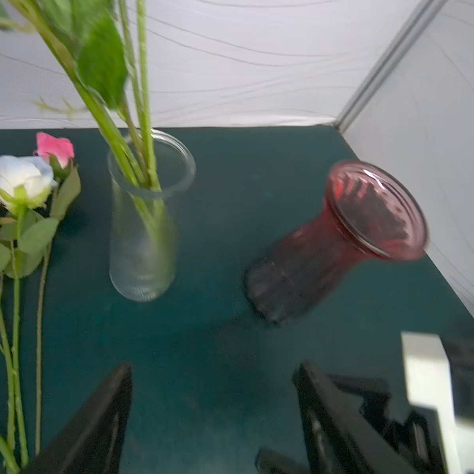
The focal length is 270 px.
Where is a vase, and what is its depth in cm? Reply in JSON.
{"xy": [393, 222], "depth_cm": 24.4}
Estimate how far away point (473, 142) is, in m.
0.483
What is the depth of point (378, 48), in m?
0.546
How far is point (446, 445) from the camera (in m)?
0.145
